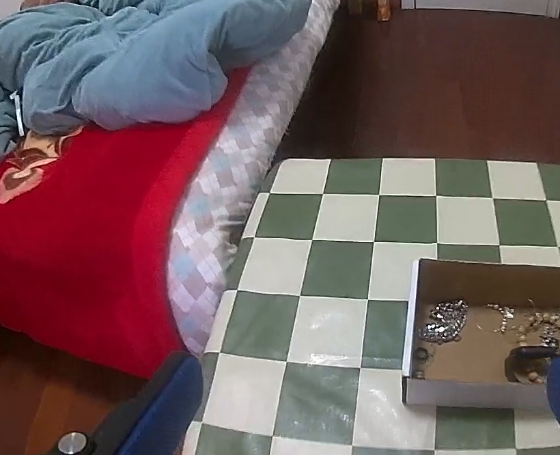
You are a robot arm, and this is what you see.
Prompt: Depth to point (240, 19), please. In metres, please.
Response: 0.610 m.

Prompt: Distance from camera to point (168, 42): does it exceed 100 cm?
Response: Nope.

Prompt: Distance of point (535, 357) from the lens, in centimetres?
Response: 31.6 cm.

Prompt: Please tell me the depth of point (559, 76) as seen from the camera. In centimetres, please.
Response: 143.6 cm.

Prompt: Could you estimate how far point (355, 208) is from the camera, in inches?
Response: 21.1 in.

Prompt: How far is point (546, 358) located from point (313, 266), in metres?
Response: 0.277 m.

